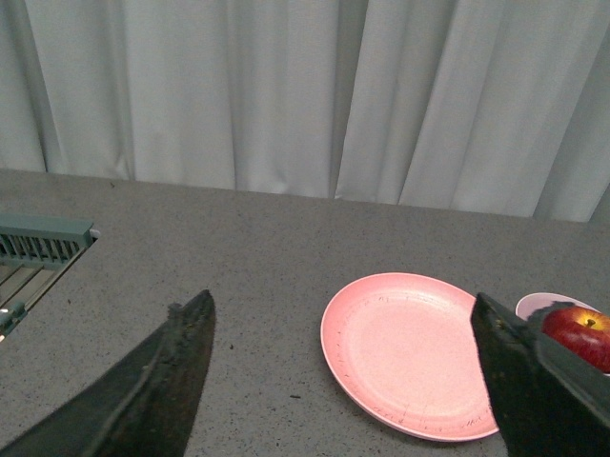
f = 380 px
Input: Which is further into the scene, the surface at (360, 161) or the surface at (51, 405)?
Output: the surface at (360, 161)
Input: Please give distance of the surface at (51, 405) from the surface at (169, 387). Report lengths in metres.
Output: 0.39 metres
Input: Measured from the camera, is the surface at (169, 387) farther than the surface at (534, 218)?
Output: no
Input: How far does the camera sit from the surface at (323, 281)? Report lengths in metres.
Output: 0.55 metres
